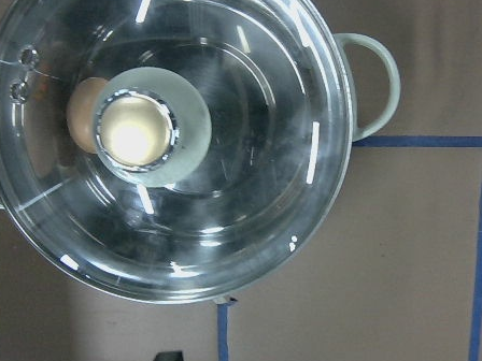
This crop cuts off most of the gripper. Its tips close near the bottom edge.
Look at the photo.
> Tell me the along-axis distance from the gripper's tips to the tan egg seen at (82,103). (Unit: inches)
Roughly 9.1 inches
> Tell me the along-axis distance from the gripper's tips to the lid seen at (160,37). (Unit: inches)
Roughly 10.2 inches
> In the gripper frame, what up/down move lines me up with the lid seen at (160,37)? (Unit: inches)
Up by 5.7 inches
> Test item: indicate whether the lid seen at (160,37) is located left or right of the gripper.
Left
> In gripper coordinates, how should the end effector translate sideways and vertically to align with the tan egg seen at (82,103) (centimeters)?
Left by 17.5 centimeters, up by 9.0 centimeters
